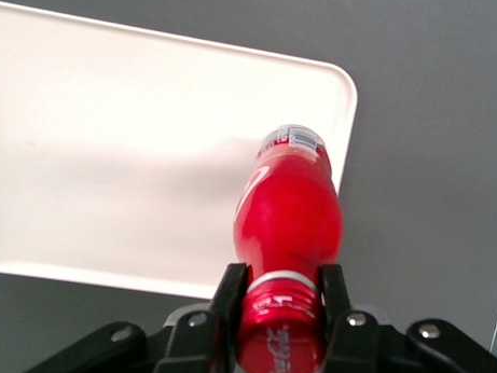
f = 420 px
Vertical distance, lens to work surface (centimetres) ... 42
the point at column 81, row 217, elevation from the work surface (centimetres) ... 0
